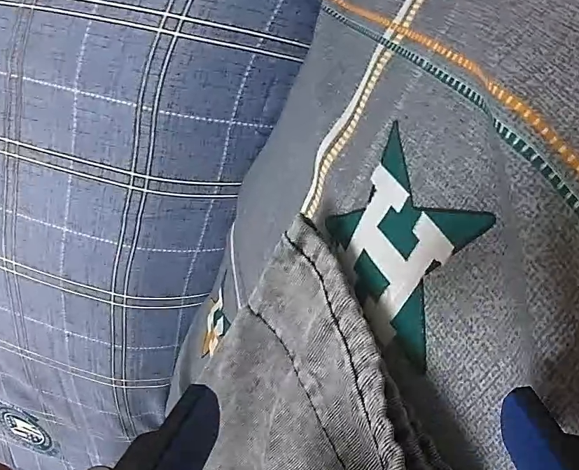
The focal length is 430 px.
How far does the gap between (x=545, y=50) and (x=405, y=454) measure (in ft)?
0.55

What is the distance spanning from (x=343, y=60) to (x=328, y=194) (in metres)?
0.09

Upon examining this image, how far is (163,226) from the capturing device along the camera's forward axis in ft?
1.40

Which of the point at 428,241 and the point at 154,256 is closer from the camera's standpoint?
the point at 428,241

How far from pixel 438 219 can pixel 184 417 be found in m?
0.12

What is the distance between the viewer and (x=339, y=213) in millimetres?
230

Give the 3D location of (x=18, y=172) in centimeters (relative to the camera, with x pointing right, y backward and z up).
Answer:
(-28.6, -38.4, 7.0)

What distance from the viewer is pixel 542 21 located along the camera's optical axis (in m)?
0.13

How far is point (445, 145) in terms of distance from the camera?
171 mm

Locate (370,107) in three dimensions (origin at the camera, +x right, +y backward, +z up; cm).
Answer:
(4.1, -21.9, 6.8)

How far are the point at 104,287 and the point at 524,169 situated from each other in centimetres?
44.7

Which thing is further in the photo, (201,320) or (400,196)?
(201,320)

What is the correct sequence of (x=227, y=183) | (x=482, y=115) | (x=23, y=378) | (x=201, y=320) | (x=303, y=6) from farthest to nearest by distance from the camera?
(x=23, y=378), (x=201, y=320), (x=227, y=183), (x=303, y=6), (x=482, y=115)

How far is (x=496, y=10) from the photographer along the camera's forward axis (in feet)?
0.49

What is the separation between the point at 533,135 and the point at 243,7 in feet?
0.88

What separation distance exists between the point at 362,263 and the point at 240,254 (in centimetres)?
18.2

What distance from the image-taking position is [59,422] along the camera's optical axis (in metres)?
0.60

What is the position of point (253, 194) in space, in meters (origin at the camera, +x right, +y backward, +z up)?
(-0.031, -0.376, 0.036)

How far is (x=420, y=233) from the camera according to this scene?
178 mm

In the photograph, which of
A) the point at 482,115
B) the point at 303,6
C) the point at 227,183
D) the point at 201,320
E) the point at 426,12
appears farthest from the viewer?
the point at 201,320

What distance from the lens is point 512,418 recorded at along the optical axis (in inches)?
3.85

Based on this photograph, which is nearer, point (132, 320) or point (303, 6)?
point (303, 6)

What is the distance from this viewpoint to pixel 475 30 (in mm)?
160
